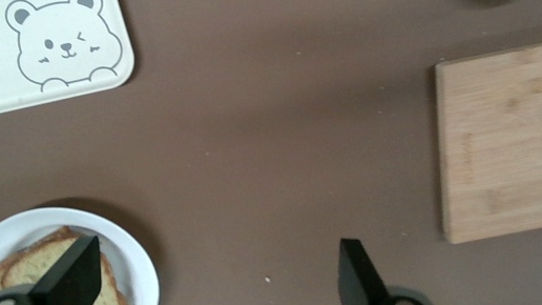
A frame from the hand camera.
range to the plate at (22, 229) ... 475 millimetres
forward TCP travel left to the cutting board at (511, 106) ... 306 millimetres
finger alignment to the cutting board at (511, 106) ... Right 317 millimetres, then up 17 millimetres
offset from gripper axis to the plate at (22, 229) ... Left 255 millimetres, then down 127 millimetres
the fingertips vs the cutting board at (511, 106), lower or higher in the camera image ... Lower
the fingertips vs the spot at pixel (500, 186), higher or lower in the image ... Lower
